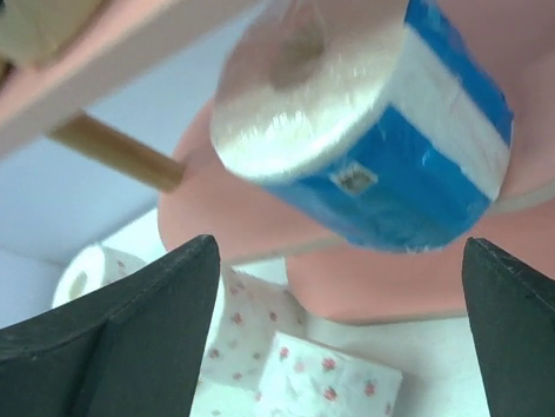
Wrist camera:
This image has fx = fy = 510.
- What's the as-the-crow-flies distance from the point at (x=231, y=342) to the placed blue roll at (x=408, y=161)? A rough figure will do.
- 34 centimeters
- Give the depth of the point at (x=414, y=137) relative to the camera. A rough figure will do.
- 18 centimeters
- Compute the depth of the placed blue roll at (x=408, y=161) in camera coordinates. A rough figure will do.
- 19 centimeters
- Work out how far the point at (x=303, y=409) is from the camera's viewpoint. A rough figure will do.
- 38 centimeters
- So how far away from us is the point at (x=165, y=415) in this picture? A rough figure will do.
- 11 centimeters
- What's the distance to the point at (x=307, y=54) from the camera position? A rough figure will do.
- 21 centimeters
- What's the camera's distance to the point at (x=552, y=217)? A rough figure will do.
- 37 centimeters
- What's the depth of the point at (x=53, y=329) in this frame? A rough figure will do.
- 9 centimeters
